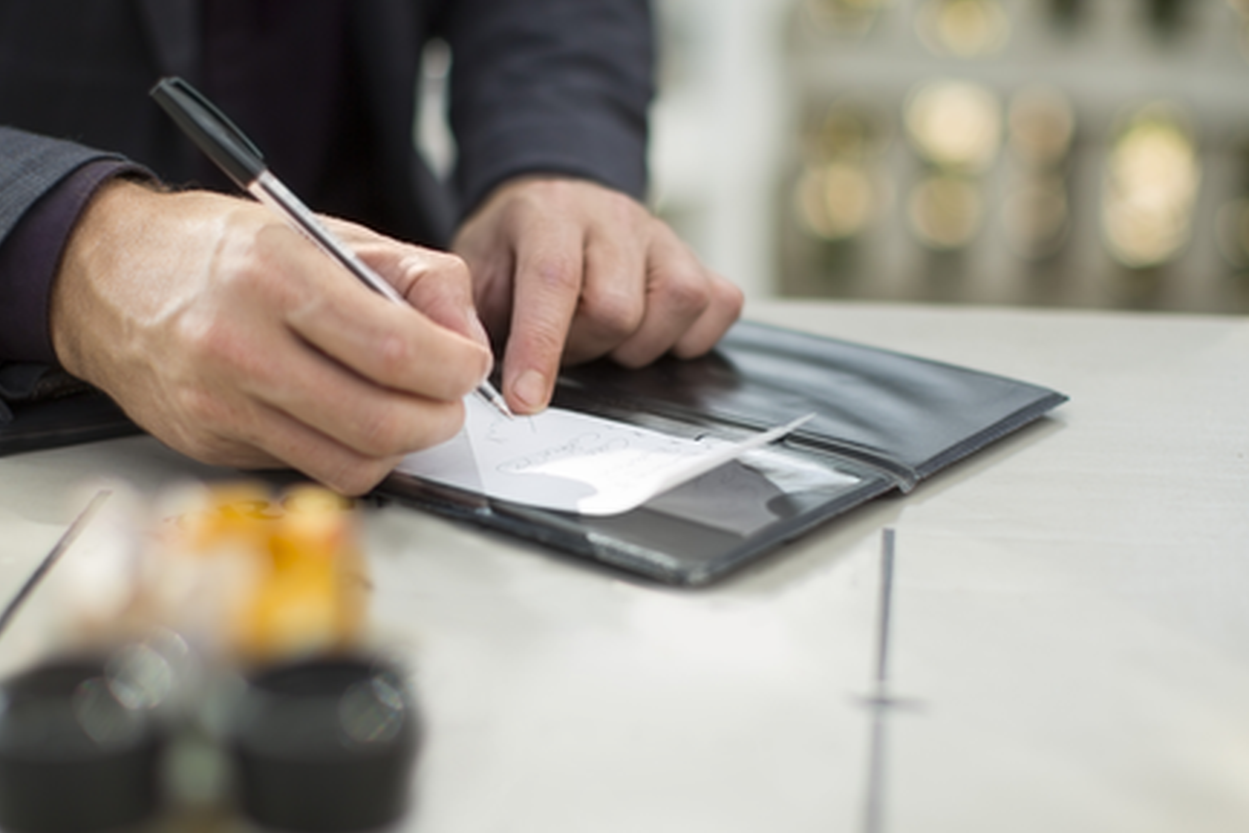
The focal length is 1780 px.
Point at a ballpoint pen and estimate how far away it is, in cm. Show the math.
Location: (269, 188)
Edges: (157, 85), (514, 413)
Apparent span = sqrt((514 - 157)^2 + (413 - 85)^2) = 485 px
Physical span: about 14.0 cm
Depth = focal length * physical span / apparent span = 1780 * 14.0 / 485 = 51.4 cm
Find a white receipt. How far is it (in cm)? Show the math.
Location: (572, 459)
Edges: (402, 462), (806, 419)
Apparent span = sqrt((806 - 402)^2 + (462 - 419)^2) = 406 px
Physical span: about 11.4 cm
Depth = focal length * physical span / apparent span = 1780 * 11.4 / 406 = 50.0 cm
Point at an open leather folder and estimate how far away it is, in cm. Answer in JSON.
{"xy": [702, 402], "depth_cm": 56.1}
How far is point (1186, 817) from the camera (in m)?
0.344
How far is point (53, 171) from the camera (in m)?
0.510
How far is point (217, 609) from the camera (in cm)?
32.0
